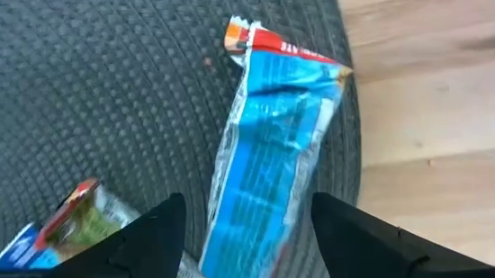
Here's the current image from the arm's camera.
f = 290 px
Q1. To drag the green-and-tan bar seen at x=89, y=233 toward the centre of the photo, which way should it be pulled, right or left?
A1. Right.

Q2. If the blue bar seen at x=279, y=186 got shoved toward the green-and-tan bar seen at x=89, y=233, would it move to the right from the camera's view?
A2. No.

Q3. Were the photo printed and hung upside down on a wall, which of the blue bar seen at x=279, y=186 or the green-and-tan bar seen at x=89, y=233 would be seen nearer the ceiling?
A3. The green-and-tan bar.

